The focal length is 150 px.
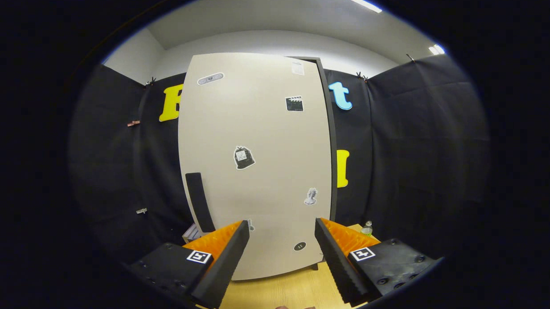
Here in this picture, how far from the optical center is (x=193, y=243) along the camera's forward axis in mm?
81

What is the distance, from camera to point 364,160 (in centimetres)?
98.3

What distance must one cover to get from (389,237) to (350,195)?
0.570 meters

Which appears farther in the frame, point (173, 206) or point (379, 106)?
point (379, 106)

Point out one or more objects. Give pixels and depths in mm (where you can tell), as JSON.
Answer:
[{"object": "black vertical handle", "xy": [199, 202]}, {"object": "shoe cabinet", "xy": [255, 163]}, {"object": "small bottle", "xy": [367, 228], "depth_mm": 472}, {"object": "light wooden floor", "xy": [282, 292]}]

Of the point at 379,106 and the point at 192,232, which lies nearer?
the point at 192,232

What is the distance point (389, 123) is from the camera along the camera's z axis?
806mm

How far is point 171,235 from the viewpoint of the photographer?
2.117 feet

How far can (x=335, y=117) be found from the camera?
93.4 centimetres

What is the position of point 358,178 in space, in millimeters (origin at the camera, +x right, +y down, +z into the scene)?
(641, 211, 986)

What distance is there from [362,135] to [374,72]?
0.882m

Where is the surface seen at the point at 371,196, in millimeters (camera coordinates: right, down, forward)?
(805, 394, 984)

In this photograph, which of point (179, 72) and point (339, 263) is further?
point (179, 72)

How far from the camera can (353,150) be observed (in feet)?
3.172

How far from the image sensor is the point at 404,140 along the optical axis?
2.210ft

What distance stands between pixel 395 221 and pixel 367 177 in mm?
494

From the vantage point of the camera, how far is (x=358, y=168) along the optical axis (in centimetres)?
98.0

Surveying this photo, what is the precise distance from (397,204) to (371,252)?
109.5 centimetres
